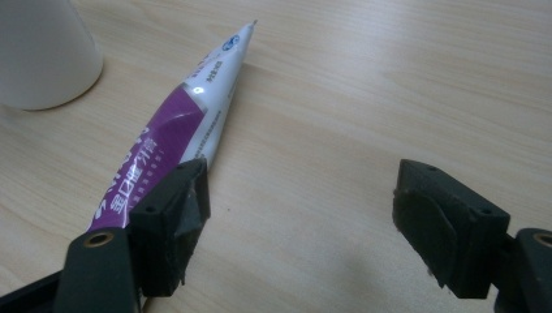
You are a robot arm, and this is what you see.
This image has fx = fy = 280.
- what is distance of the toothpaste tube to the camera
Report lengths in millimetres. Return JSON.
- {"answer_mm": 141}
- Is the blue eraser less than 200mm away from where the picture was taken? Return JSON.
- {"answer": null}
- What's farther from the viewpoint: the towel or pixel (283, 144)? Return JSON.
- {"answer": null}
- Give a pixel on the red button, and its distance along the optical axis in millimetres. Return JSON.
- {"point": null, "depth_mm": null}
